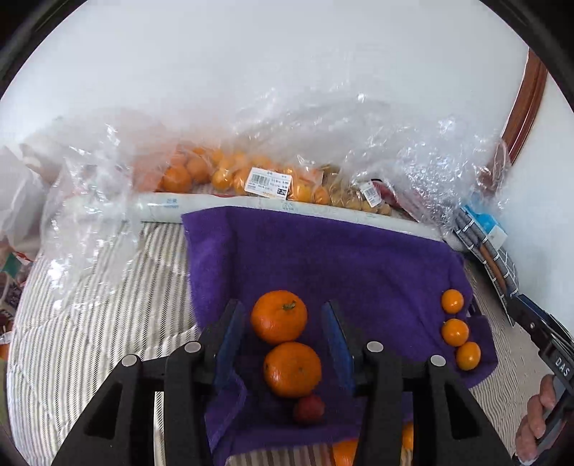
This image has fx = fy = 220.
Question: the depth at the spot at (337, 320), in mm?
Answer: Looks like 96 mm.

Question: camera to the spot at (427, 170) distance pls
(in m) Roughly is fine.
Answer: 0.29 m from the camera.

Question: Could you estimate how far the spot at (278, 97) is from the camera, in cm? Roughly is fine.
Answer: It's about 27 cm away.

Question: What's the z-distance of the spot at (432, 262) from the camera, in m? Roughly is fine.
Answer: The camera is 0.27 m from the spot at (432, 262).

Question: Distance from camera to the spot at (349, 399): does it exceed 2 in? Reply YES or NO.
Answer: YES

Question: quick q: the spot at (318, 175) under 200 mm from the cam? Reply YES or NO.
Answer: NO

